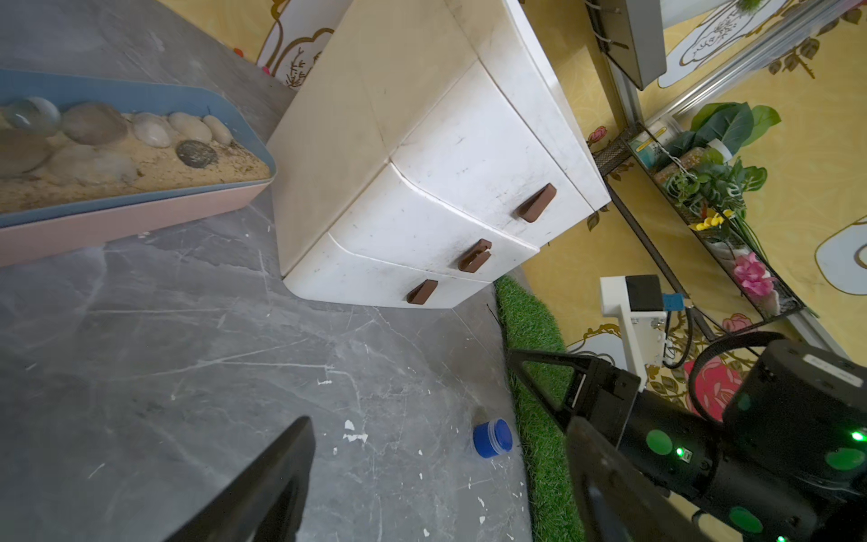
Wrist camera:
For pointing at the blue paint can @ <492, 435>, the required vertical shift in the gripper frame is down.
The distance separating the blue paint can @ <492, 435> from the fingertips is 0.285 meters.
